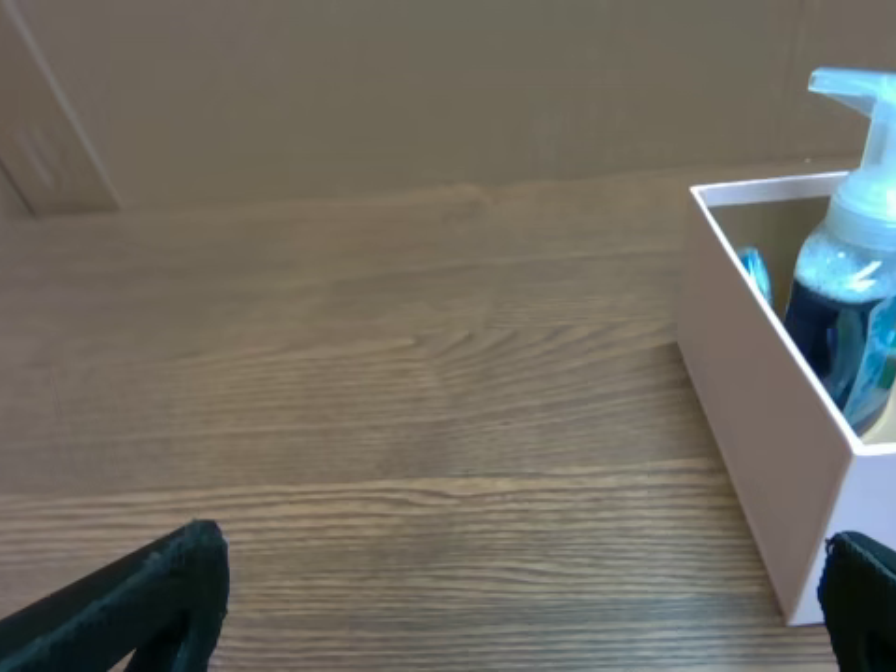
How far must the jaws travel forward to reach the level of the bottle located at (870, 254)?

16.3 cm or so.

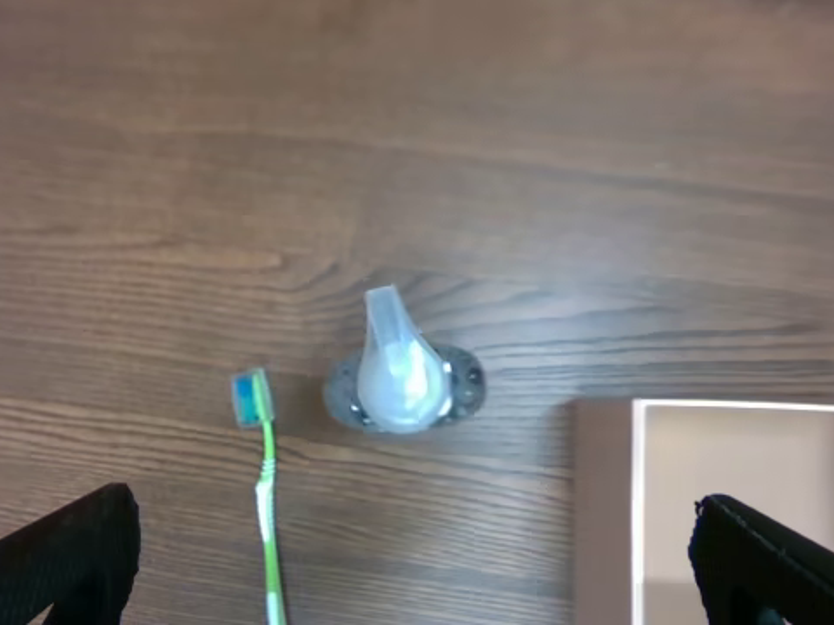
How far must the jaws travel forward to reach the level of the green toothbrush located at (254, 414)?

23.0 cm or so.

